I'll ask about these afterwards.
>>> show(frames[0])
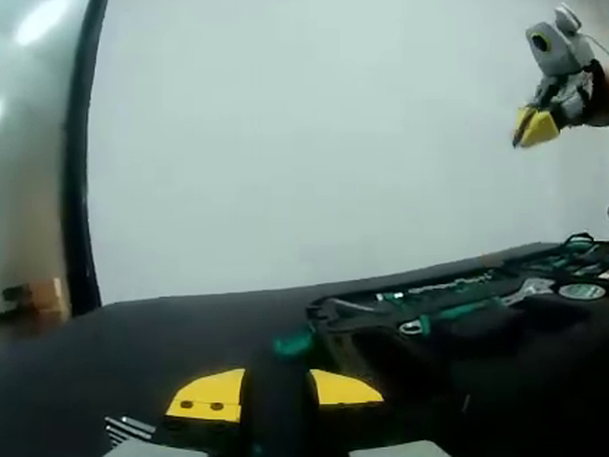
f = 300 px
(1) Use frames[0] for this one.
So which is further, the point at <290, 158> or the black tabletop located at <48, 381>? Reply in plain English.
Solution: Seen from the camera, of the point at <290, 158> and the black tabletop located at <48, 381> the further one is the point at <290, 158>.
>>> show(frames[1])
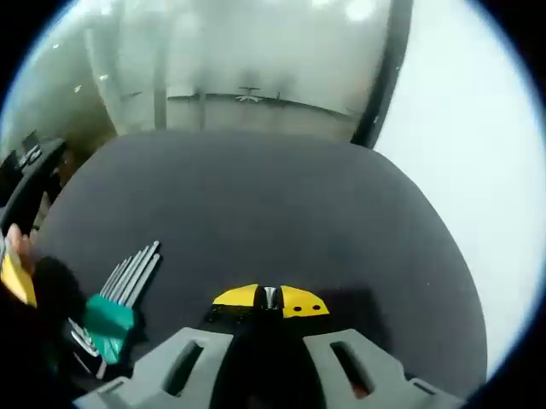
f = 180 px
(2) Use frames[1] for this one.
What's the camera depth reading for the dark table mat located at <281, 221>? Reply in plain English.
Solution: The depth of the dark table mat located at <281, 221> is 0.179 metres.
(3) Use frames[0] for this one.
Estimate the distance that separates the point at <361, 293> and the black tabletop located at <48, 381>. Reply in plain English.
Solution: A straight line from the point at <361, 293> to the black tabletop located at <48, 381> would be 0.365 metres long.
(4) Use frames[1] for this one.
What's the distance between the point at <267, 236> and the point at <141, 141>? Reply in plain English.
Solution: As the crow flies, the point at <267, 236> to the point at <141, 141> is 0.302 metres.
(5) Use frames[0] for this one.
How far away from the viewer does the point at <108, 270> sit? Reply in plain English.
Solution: From the lens, the point at <108, 270> is about 0.582 metres away.
